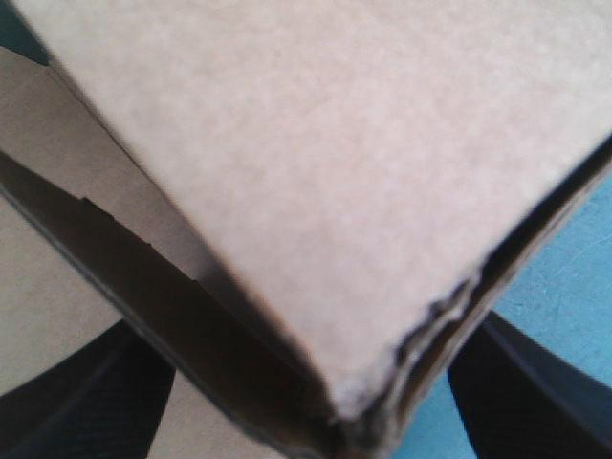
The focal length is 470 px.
[request] Estimate the camera's range to point <86, 384>.
Options: 8 cm | 15 cm
[reply] 8 cm
[request] What distance separates point <110, 359> from the camera?
Options: 6 cm | 4 cm | 9 cm | 2 cm
[reply] 9 cm
[request] Is the gap between the camera and point <142, 357> smaller than 20 cm?
Options: No | Yes
[reply] Yes
[request] Distance, point <110, 359> to point <33, 343>?
Options: 10 cm | 20 cm
[reply] 20 cm
[request] What is the depth value of point <595, 251>?
Options: 90 cm | 25 cm | 47 cm | 13 cm
[reply] 25 cm
[request] Can you tell how far point <547, 274> is from the camera?
Options: 25 cm | 102 cm | 50 cm | 12 cm
[reply] 25 cm
[request] What is the distance between the camera and point <576, 317>?
Options: 15 cm | 24 cm
[reply] 24 cm
